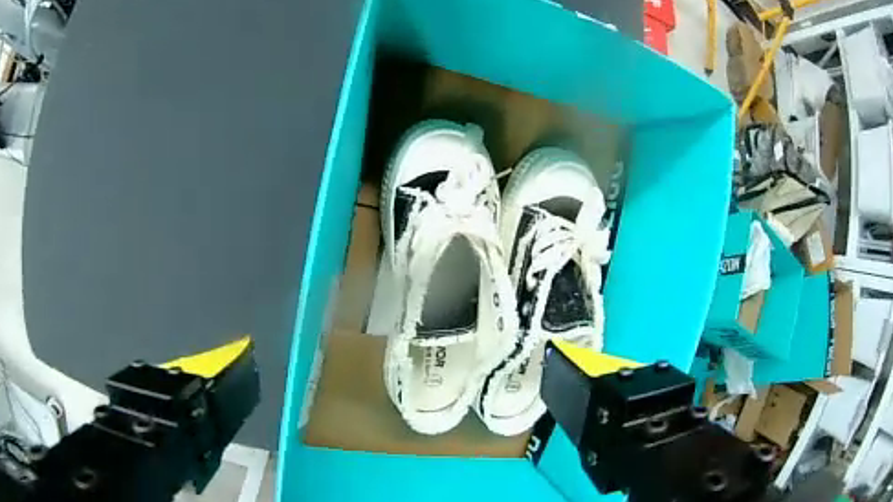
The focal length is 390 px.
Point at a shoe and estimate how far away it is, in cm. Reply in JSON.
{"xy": [452, 336], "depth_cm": 27.0}
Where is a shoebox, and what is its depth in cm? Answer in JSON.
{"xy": [371, 491], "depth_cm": 28.2}
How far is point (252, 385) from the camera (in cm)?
10.5
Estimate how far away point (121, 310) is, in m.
0.306
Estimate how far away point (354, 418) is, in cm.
33.6
